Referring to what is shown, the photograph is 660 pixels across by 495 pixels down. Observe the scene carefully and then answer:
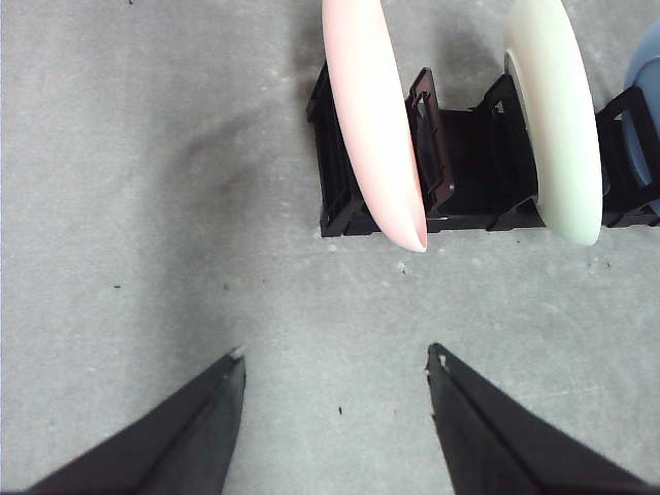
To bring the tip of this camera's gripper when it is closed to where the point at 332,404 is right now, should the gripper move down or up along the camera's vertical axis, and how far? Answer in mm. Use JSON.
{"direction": "down", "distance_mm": 86}

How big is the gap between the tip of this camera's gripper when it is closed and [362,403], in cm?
24.5

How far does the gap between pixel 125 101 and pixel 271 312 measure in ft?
0.664

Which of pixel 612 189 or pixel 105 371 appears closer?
pixel 105 371

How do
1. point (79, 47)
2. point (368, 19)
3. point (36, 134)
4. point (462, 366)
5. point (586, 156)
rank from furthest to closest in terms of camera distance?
point (79, 47)
point (36, 134)
point (586, 156)
point (368, 19)
point (462, 366)

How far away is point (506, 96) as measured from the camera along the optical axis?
380 mm

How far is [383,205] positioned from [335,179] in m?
0.093

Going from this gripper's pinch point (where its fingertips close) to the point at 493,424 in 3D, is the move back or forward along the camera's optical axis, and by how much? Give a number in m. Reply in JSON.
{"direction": "back", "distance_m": 0.041}

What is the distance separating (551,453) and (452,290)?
0.332 metres

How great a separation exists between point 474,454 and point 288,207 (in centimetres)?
30.7

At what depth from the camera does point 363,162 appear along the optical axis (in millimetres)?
254

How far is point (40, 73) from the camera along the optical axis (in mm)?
358

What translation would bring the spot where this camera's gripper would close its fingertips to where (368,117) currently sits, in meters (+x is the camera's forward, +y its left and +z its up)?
(0.121, -0.015, 0.098)

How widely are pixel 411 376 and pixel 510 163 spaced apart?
201 millimetres

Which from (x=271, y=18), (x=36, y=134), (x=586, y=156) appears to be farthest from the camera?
(x=271, y=18)

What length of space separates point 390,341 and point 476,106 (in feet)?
0.757

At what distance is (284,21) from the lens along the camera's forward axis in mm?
436

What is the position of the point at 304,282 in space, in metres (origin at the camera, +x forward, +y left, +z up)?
(0.367, 0.026, -0.027)

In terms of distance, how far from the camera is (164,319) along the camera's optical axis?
13.00 inches

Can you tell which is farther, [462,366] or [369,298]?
[369,298]

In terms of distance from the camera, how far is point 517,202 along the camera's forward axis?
372 mm

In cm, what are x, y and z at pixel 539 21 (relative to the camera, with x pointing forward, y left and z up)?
(29.0, -12.5, 14.0)

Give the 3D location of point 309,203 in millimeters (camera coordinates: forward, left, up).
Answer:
(388, 23, 37)

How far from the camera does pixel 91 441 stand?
0.297m

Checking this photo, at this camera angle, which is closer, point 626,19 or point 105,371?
point 105,371

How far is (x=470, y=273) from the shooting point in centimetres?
40.9

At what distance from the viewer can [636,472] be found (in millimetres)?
393
